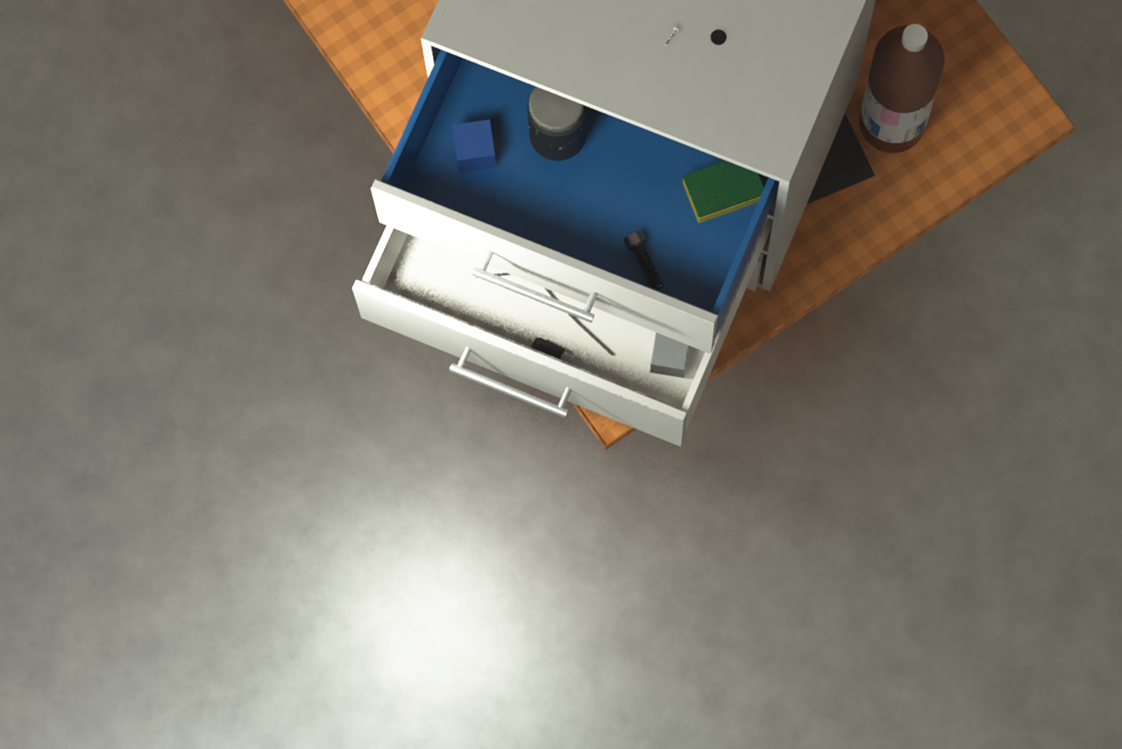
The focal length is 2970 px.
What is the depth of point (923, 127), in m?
3.854
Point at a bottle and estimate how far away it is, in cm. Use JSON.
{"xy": [901, 88], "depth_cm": 367.2}
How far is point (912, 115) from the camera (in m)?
3.762
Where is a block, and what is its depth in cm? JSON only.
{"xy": [474, 146], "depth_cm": 354.2}
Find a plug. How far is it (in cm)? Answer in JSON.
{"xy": [551, 350], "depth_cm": 366.2}
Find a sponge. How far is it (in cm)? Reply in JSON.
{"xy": [721, 189], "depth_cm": 354.1}
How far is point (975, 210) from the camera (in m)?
4.632
